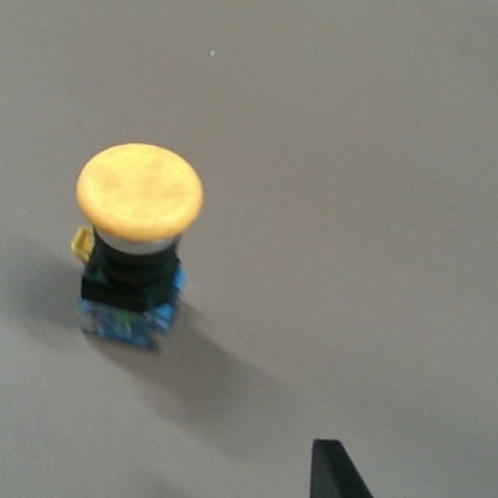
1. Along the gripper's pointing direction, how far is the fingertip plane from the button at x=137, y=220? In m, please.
0.013 metres
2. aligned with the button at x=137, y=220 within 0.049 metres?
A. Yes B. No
B
